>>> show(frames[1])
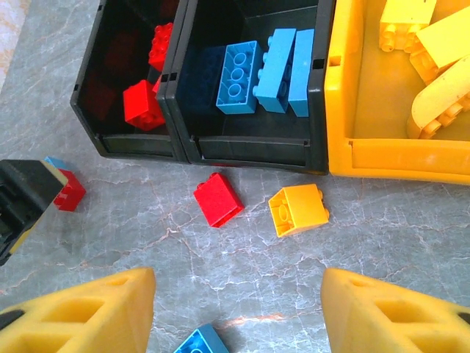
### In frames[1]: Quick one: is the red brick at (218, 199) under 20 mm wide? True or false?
False

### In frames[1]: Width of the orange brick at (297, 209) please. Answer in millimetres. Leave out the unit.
43

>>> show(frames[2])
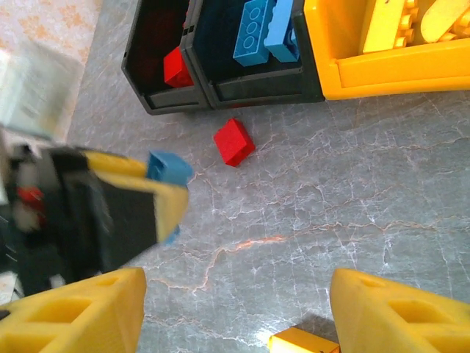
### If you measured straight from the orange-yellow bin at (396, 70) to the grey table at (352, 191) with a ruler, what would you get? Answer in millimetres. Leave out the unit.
90

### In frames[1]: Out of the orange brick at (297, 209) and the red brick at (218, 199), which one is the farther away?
red brick

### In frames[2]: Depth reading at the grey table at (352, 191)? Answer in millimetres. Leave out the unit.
220

